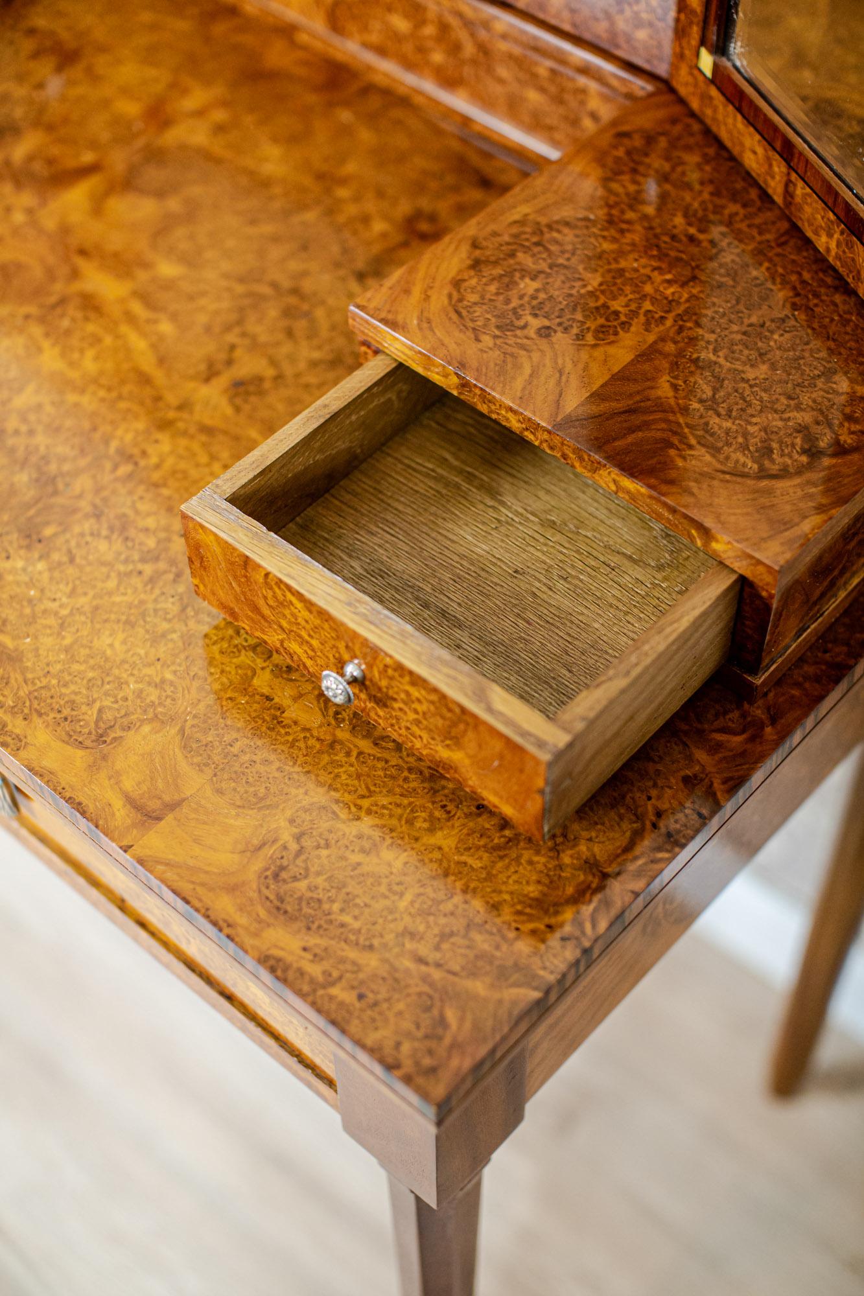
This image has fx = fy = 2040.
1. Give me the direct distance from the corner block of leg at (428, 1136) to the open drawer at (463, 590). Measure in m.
About 0.236 m
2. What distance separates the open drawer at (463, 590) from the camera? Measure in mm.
About 881 mm
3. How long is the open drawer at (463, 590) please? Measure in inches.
About 8.4 in
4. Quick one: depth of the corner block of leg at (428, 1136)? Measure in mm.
About 778 mm
